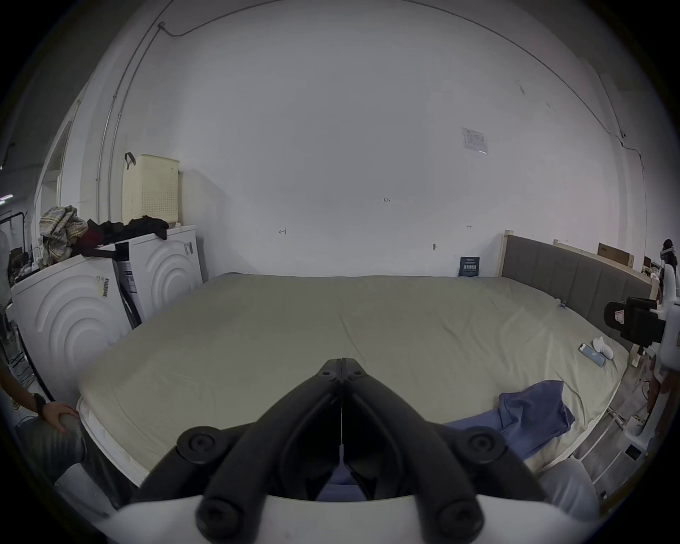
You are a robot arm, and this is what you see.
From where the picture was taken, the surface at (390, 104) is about 98.1 cm away.
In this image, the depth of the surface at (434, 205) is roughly 116.5 cm.
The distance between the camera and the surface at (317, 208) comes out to 118.6 cm.
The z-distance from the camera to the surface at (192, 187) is 112.8 cm.
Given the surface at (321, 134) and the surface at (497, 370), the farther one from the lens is the surface at (321, 134).
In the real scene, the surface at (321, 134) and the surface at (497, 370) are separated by 141.3 cm, point to point.
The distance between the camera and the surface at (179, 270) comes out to 94.8 cm.
